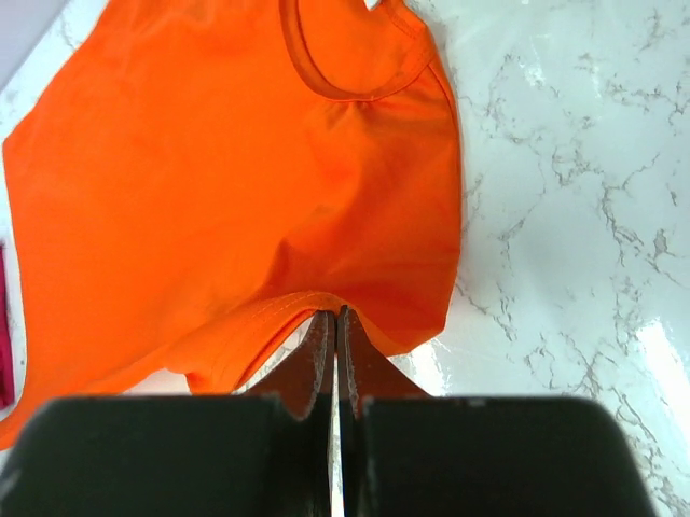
the orange cloth at (238, 173) camera depth (mm) = 332
deeper of the spot at pixel (570, 382) and the spot at pixel (24, 268) = spot at pixel (24, 268)
the spot at pixel (371, 242) depth estimate (mm) = 250
